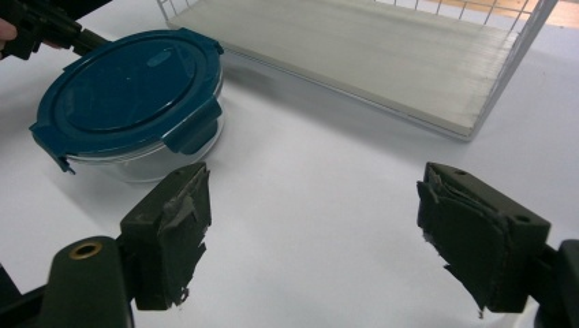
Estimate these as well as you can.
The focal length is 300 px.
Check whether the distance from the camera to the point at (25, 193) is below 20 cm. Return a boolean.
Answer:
false
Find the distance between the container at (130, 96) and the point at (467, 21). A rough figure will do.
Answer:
35 cm
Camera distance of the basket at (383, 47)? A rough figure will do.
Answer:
31 cm
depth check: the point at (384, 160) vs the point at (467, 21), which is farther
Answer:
the point at (467, 21)
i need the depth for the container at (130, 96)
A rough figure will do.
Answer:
22 cm
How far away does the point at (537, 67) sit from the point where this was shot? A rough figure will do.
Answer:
29 cm
